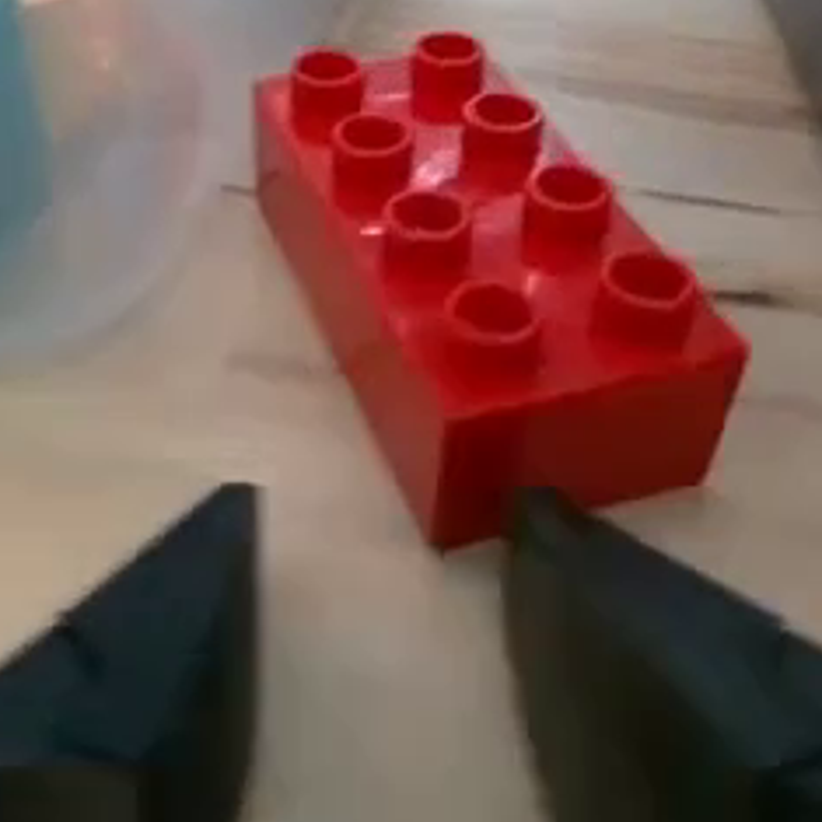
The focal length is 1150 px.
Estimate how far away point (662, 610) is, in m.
0.079
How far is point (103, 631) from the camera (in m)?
0.074
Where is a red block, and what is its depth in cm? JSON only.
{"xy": [529, 334], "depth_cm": 9.4}
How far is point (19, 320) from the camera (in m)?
0.124
